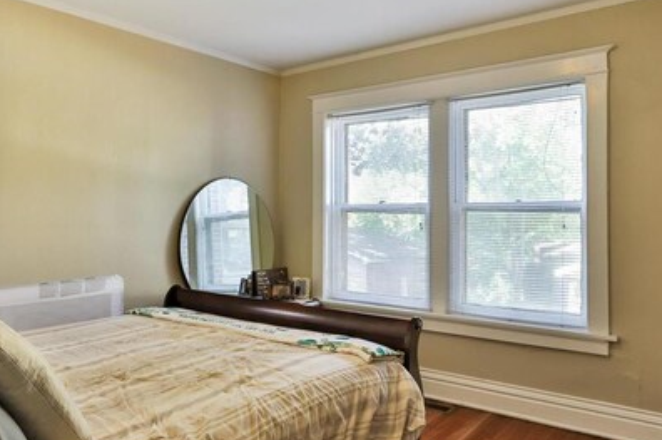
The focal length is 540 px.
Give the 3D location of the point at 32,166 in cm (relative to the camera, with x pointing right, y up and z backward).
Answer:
(-162, 29, -271)

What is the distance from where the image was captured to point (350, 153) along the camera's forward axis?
421 centimetres

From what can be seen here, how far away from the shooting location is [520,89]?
346 cm

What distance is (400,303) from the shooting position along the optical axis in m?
3.95

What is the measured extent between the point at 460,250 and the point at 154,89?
2271mm

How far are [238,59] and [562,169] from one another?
7.63ft

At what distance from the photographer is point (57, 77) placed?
2.83m

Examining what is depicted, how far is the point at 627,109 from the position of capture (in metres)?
3.19

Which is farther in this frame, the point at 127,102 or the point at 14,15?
the point at 127,102

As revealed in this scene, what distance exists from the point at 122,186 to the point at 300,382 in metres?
1.99

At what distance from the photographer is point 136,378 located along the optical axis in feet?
5.63

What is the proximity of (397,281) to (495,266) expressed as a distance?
69 cm

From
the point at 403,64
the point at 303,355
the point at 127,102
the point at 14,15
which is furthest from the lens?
the point at 403,64

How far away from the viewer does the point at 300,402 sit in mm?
1678

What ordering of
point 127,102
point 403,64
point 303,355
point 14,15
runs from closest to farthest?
point 303,355
point 14,15
point 127,102
point 403,64

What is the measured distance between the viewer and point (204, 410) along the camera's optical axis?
4.85 feet

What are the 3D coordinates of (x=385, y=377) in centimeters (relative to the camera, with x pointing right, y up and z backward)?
(19, -58, -208)

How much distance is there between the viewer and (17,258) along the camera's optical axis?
104 inches

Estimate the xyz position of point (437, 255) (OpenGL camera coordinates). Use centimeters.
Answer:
(69, -23, -376)

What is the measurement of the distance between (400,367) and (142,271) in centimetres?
187

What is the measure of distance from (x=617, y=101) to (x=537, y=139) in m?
0.45

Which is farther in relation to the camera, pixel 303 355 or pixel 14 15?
pixel 14 15

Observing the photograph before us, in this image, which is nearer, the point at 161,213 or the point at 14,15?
the point at 14,15
